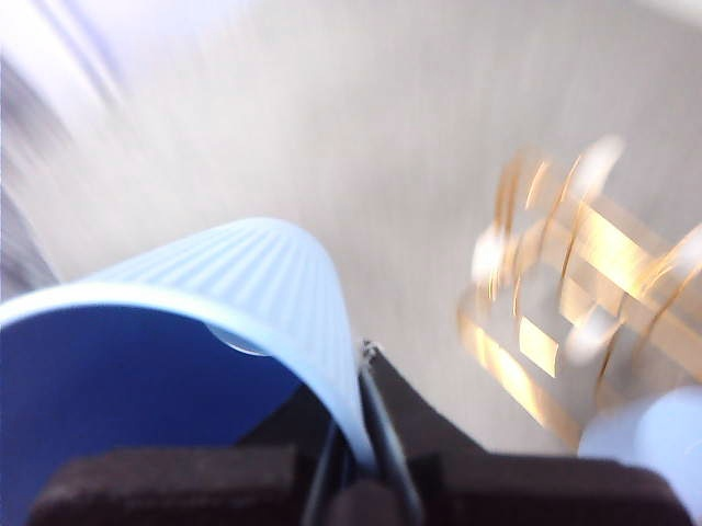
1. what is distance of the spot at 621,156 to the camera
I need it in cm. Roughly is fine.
approximately 51cm
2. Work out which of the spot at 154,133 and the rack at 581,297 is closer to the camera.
the rack at 581,297
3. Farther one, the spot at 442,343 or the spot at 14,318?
the spot at 442,343
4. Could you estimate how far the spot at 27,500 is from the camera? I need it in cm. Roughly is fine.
approximately 11cm
